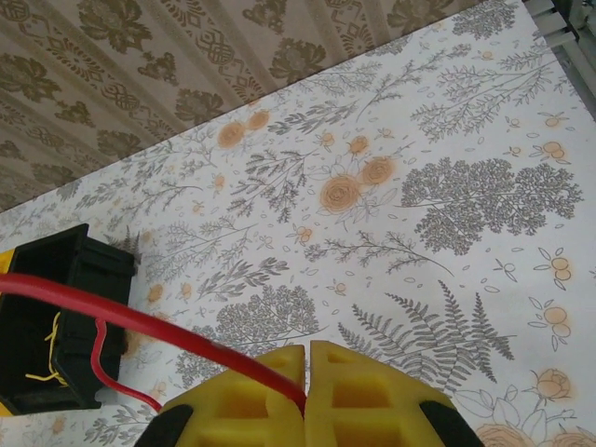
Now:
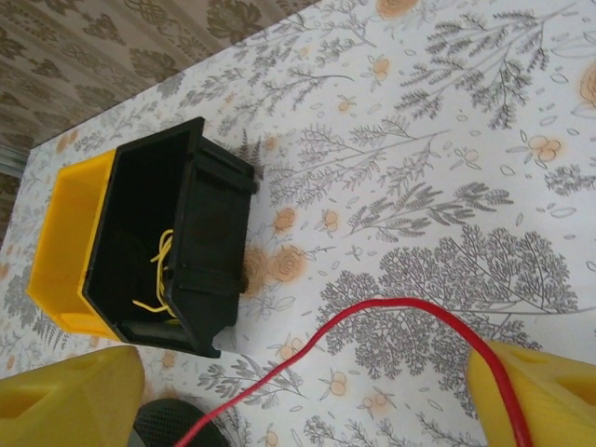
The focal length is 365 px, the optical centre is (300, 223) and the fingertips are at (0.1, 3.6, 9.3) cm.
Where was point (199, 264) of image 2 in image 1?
[83, 334]
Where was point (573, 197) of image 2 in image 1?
[316, 263]
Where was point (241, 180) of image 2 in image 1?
[120, 266]
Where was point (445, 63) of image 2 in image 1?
[255, 180]
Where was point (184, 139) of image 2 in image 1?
[72, 239]
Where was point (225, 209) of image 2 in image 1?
[109, 289]
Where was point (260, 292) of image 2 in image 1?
[136, 352]
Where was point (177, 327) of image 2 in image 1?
[64, 389]
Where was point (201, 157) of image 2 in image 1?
[85, 253]
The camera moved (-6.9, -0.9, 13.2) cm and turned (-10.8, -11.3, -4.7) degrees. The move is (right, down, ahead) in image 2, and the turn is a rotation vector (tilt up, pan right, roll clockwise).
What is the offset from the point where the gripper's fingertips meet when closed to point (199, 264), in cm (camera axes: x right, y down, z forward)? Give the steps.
Match in image 1: (83, 334)
Lens distortion: small, but the point shifts too little to triangulate reliably
Depth by eye: about 27.0 cm
Right of the camera = (x - centre x) * depth / focal length = (199 - 300) * 27.0 / 365 = -7.5 cm
Down from the camera = (y - centre y) * depth / focal length = (264 - 223) * 27.0 / 365 = 3.0 cm
From the fingertips = (right, down, depth) - fingertips = (-7.5, 3.0, 27.0) - (0.1, 3.6, 9.3) = (-7.6, -0.6, 17.7) cm
Between the fingers? no
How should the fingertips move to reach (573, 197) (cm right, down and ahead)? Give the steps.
Match in image 1: (316, 263)
Lens distortion: small
Corrected for the turn = (316, 263) rotated by (10.8, 11.3, 4.7) degrees = (389, 198)
Parallax in x = 389 - 573 = -184 px
Pixels from centre = 389 - 300 = 89 px
Depth = (focal length * move right - pixels from centre * move ahead) / parallax = (365 * (-6.9) - 89 * 13.2) / (-184) = (-2518.5 - 1174.8) / (-184) = -3693.3 / (-184) = 20.1 cm
Right of the camera: about 15.2 cm
Down from the camera: about -1.4 cm
From the fingertips = (right, down, depth) - fingertips = (15.2, -1.4, 20.1) - (0.1, 3.6, 9.3) = (15.1, -5.0, 10.8) cm
Between the fingers? no
